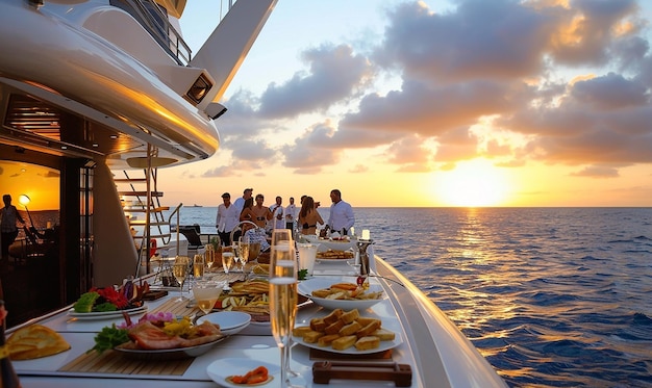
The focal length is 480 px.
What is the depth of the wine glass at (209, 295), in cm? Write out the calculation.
Endpoints: (207, 280), (207, 314)
Actual size ≈ 13.1 cm
Apparent size = 314 − 280 = 34 px
Depth = focal length × actual size / apparent size = 480 × 13.1 / 34 = 184.9 cm
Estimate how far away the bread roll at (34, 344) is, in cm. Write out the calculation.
Endpoints: (9, 356), (69, 344)
Actual size ≈ 19.4 cm
Apparent size = √((69 − 9)² + (356 − 344)²) = 61 px
Depth = focal length × actual size / apparent size = 480 × 19.4 / 61 = 152.7 cm
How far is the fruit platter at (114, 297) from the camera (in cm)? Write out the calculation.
Endpoints: (72, 306), (144, 296)
Actual size ≈ 31.1 cm
Apparent size = √((144 − 72)² + (306 − 296)²) = 73 px
Depth = focal length × actual size / apparent size = 480 × 31.1 / 73 = 204.5 cm
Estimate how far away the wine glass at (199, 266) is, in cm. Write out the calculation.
Endpoints: (198, 253), (198, 279)
Actual size ≈ 13.5 cm
Apparent size = 279 − 253 = 26 px
Depth = focal length × actual size / apparent size = 480 × 13.5 / 26 = 249.2 cm
